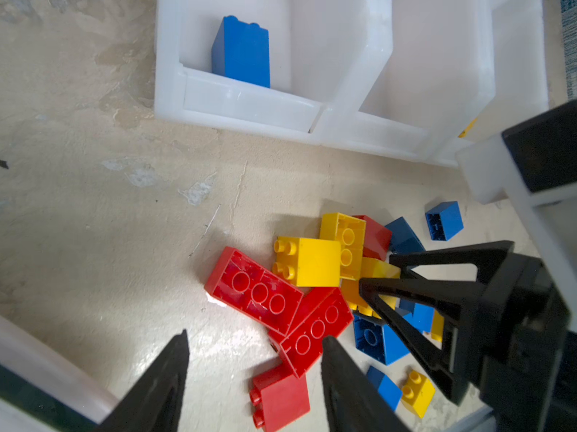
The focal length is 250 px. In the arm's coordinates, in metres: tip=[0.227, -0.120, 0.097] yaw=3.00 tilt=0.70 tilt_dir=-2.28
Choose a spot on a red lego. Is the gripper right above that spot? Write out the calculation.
Red lego: pixel (242, 284)
Going straight down, the gripper lands at: (201, 300)
Offset right in the image ≈ 0.022 m
Offset up in the image ≈ 0.012 m
Image right, in the arm's axes = (cos(yaw), sin(yaw)) = (cos(3.00), sin(3.00)) = (-0.990, 0.141)
Image up, in the arm's axes = (-sin(yaw), cos(yaw)) = (-0.141, -0.990)
Move = offset right × image right + offset up × image up = 0.022 × (-0.990, 0.141) + 0.012 × (-0.141, -0.990) = (-0.023, -0.009) m
Target = tip + move = (0.227, -0.120) + (-0.023, -0.009) = (0.204, -0.129) m
Distance to move = √((-0.023)² + (-0.009)²) = 0.025 m
Lined up (within 0.02 m)? 0.025 ≥ 0.02, so no
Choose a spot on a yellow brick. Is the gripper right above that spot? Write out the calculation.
Yellow brick: pixel (308, 262)
Going straight down, the gripper lands at: (201, 300)
Offset right in the image ≈ 0.069 m
Offset up in the image ≈ 0.025 m
Image right, in the arm's axes = (cos(yaw), sin(yaw)) = (cos(3.00), sin(3.00)) = (-0.990, 0.141)
Image up, in the arm's axes = (-sin(yaw), cos(yaw)) = (-0.141, -0.990)
Move = offset right × image right + offset up × image up = 0.069 × (-0.990, 0.141) + 0.025 × (-0.141, -0.990) = (-0.072, -0.015) m
Target = tip + move = (0.227, -0.120) + (-0.072, -0.015) = (0.155, -0.135) m
Distance to move = √((-0.072)² + (-0.015)²) = 0.074 m
Lined up (within 0.02 m)? 0.074 ≥ 0.02, so no
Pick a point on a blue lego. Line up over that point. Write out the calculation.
Blue lego: pixel (443, 217)
Going straight down, the gripper lands at: (201, 300)
Offset right in the image ≈ 0.264 m
Offset up in the image ≈ 0.063 m
Image right, in the arm's axes = (cos(yaw), sin(yaw)) = (cos(3.00), sin(3.00)) = (-0.990, 0.141)
Image up, in the arm's axes = (-sin(yaw), cos(yaw)) = (-0.141, -0.990)
Move = offset right × image right + offset up × image up = 0.264 × (-0.990, 0.141) + 0.063 × (-0.141, -0.990) = (-0.270, -0.025) m
Target = tip + move = (0.227, -0.120) + (-0.270, -0.025) = (-0.043, -0.145) m
Distance to move = √((-0.270)² + (-0.025)²) = 0.271 m
Already lined up (within 0.02 m)? 0.271 ≥ 0.02, so no
